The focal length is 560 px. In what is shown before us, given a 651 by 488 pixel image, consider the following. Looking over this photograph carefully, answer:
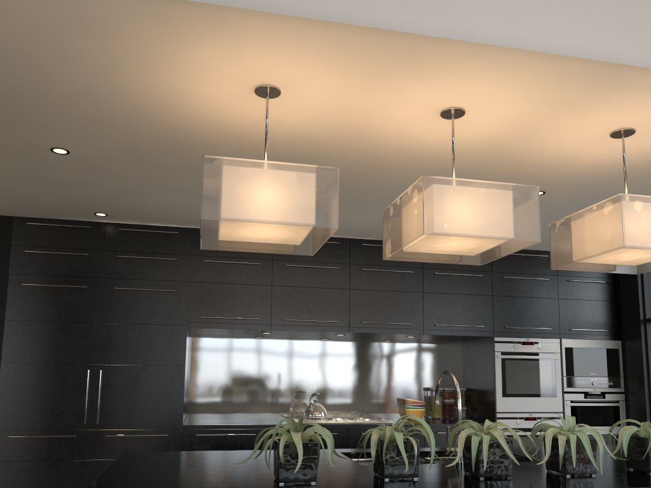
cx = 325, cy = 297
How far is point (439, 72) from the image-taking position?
2375 mm

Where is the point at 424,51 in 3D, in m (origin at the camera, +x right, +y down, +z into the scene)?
(0.39, -0.98, 2.22)

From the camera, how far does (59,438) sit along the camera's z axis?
4479 mm

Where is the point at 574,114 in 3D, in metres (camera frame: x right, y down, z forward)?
(1.21, -0.90, 2.73)

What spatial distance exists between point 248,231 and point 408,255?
0.88 metres

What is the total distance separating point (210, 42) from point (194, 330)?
3296mm

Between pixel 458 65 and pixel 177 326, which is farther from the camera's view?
pixel 177 326

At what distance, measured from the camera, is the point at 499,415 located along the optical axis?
530cm

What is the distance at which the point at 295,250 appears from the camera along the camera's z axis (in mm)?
2752

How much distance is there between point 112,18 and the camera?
2045 millimetres

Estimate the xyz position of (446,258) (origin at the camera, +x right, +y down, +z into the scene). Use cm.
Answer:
(63, -21, 292)

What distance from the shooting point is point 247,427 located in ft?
15.7

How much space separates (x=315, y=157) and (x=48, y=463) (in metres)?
3.22

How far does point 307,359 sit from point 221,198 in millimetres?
3667

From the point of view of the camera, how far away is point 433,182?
7.75ft

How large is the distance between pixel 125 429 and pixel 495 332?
11.3ft

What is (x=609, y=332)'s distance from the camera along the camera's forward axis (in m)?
5.67

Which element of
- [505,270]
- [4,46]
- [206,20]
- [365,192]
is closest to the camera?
[206,20]

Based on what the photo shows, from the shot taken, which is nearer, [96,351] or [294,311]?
[96,351]

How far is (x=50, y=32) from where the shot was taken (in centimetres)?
213

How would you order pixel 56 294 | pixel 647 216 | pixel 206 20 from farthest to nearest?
pixel 56 294
pixel 647 216
pixel 206 20

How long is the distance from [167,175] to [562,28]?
2.44m

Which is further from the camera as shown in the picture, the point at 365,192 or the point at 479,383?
the point at 479,383
